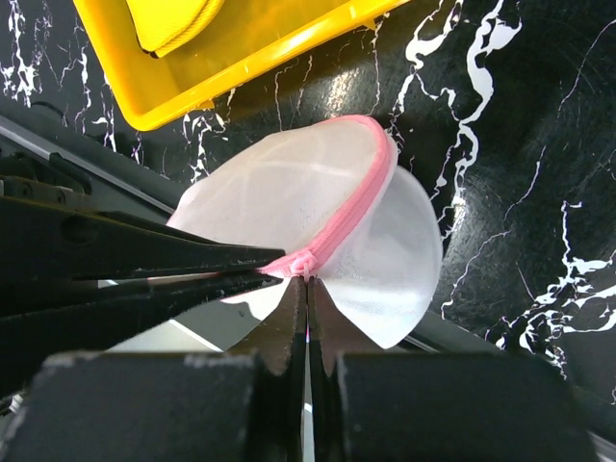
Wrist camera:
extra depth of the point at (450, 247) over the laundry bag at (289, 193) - 10 cm
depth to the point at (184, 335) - 44 cm
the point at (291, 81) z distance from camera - 30 cm
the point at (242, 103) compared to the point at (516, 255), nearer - the point at (516, 255)
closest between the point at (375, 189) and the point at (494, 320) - the point at (375, 189)
